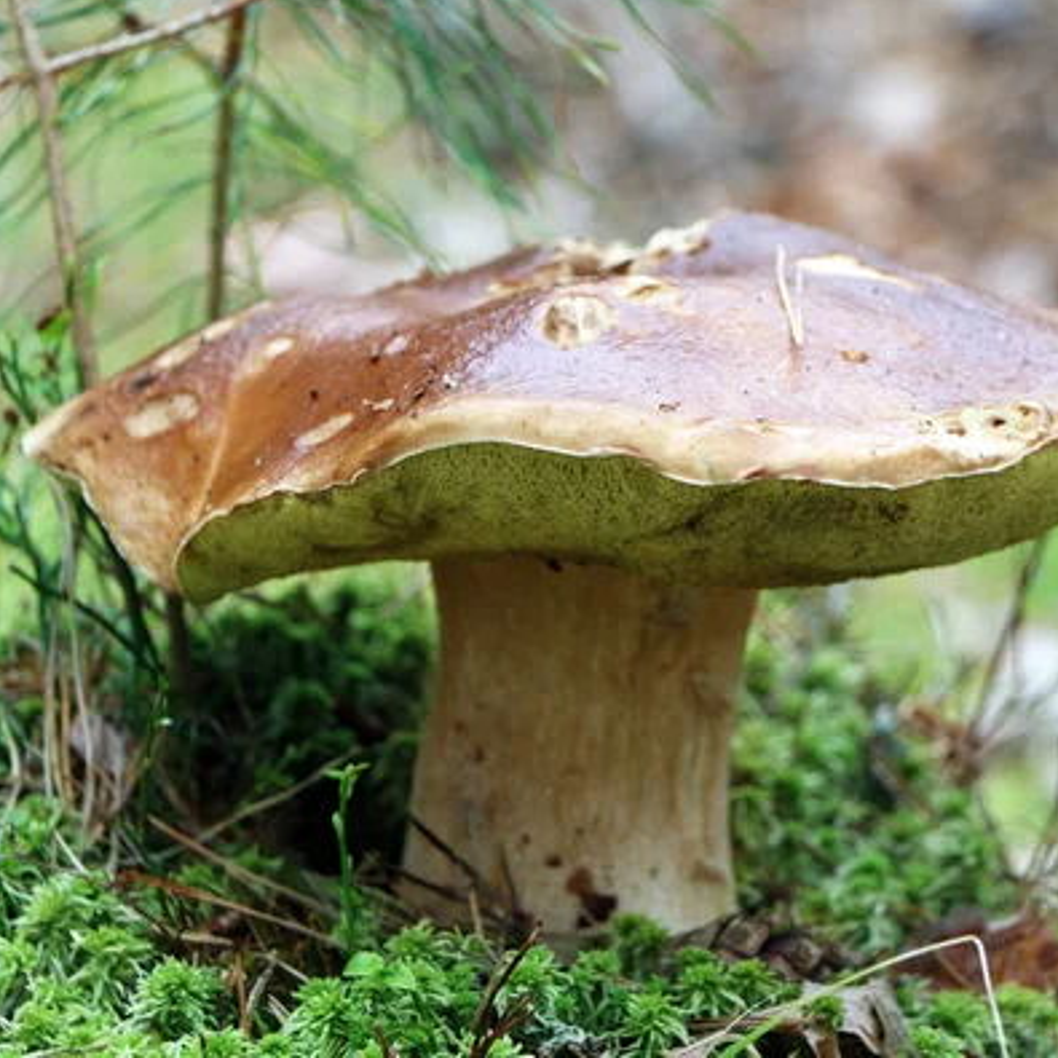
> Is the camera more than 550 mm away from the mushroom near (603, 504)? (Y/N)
N
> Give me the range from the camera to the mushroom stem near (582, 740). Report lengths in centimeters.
34 cm or so.
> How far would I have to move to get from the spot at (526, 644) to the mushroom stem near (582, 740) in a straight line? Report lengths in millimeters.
I'd say 16 mm.
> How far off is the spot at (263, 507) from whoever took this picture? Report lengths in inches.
12 in.
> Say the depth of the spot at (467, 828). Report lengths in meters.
0.34 m or so.
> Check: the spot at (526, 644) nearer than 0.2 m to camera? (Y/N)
N
